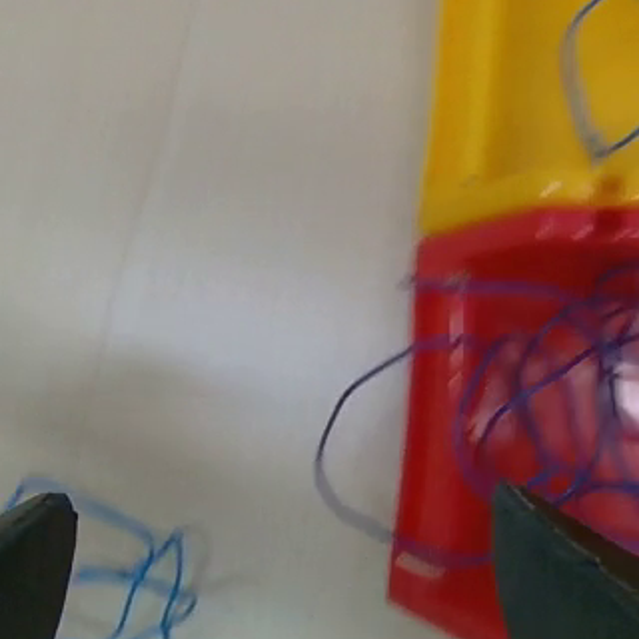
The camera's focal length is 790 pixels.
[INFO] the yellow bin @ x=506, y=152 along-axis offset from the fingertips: 15.4 cm
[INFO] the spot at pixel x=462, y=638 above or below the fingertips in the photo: below
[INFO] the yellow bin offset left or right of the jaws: 7.3 cm right
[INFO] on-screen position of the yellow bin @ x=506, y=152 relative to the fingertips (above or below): above
